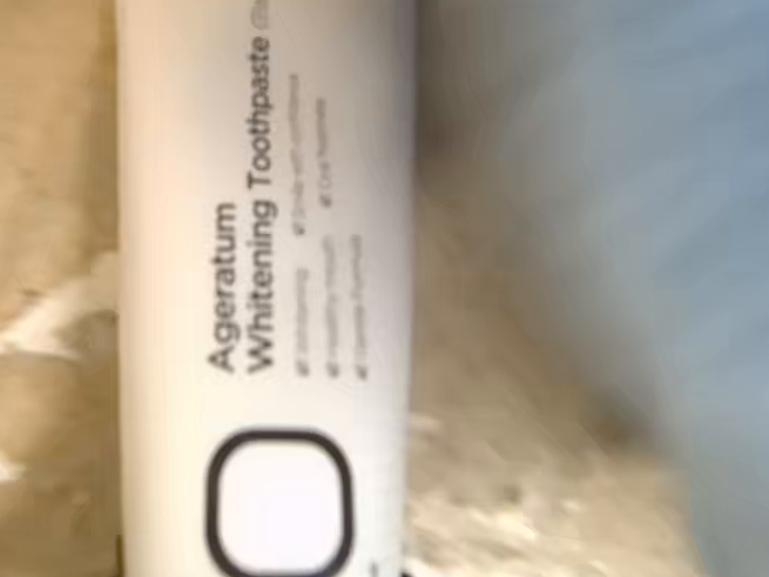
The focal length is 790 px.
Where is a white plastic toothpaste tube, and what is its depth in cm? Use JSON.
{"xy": [314, 502], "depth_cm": 7.7}
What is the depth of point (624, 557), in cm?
10.6
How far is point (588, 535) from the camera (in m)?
0.106
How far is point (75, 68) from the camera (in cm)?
11.6
